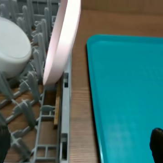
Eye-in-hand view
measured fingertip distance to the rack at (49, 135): 0.19 m.
